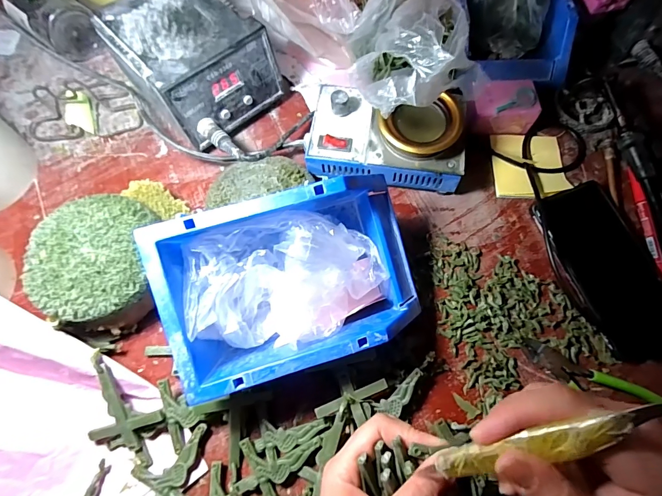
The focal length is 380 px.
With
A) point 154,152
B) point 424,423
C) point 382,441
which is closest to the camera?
point 382,441

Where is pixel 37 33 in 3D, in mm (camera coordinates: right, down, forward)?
(-308, -227, 438)

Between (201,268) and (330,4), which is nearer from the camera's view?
(201,268)

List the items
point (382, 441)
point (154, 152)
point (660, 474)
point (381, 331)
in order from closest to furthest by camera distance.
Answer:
1. point (660, 474)
2. point (382, 441)
3. point (381, 331)
4. point (154, 152)

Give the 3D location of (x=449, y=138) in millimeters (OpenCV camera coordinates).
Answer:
(109, -99, 334)

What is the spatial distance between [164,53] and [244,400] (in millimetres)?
307

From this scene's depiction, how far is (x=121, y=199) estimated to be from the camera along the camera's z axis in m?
0.33

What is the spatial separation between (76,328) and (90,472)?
0.362 feet

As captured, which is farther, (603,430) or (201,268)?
(201,268)

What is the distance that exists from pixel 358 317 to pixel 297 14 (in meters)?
0.29

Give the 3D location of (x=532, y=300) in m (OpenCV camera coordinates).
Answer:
(0.188, 0.049, 0.331)

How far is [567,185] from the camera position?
1.208ft

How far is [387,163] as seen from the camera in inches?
13.83

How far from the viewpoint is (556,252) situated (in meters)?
0.35

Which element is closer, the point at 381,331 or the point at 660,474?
the point at 660,474

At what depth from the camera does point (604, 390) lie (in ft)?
0.99

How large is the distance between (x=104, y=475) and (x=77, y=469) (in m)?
0.02

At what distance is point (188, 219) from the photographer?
0.26 m

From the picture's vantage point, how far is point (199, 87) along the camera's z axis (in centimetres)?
35.7

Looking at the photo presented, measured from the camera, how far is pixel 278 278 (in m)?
0.29

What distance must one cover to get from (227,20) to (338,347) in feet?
1.03

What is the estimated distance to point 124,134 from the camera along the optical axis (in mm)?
436

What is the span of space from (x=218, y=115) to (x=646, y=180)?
1.419ft
